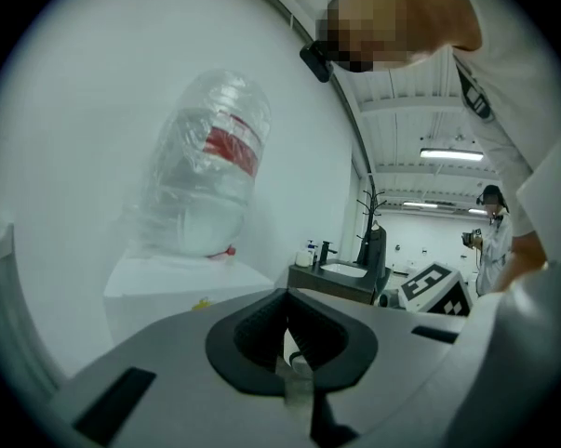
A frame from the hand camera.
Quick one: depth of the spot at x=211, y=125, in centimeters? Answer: 21.0 centimeters
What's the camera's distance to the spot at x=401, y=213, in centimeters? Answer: 397.6 centimeters
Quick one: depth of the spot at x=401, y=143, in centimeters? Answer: 185.9 centimeters
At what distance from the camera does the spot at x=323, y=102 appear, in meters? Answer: 0.990 meters
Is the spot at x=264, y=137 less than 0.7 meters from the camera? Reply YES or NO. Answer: YES
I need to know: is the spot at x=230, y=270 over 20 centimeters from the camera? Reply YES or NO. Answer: YES
